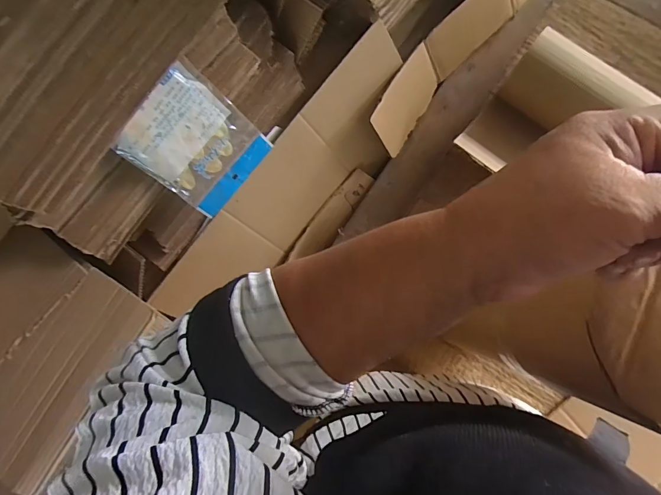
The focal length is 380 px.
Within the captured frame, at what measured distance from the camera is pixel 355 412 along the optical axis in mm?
405

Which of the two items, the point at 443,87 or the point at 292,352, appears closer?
the point at 292,352

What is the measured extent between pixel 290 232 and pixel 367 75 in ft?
0.965

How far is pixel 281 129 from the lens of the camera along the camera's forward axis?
0.598 m

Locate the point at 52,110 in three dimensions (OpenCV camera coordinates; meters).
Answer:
(-0.265, -0.130, 0.362)

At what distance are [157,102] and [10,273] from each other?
29.2 centimetres

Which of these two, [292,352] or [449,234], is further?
[292,352]

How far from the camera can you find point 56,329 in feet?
1.591

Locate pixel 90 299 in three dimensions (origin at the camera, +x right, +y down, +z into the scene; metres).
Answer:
(-0.301, 0.066, 0.478)

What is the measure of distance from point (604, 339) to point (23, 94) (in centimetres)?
48.2

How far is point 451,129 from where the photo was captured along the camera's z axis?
0.723m

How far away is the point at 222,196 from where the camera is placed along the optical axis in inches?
21.51

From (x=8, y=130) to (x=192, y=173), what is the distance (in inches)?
7.75

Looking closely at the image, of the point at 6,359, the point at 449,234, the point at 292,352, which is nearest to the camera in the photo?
the point at 449,234

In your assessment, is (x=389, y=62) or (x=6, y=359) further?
(x=389, y=62)

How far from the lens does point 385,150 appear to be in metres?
0.693

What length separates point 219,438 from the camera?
17.1cm

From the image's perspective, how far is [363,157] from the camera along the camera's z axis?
0.691m

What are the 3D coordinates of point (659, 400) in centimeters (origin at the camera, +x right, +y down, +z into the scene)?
(18.8, 8.7, 21.7)

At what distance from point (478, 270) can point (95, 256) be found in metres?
0.483

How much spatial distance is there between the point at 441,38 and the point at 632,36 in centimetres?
38.5

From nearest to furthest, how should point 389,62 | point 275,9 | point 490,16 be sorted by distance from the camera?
point 275,9, point 389,62, point 490,16

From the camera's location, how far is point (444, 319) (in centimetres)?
19.3
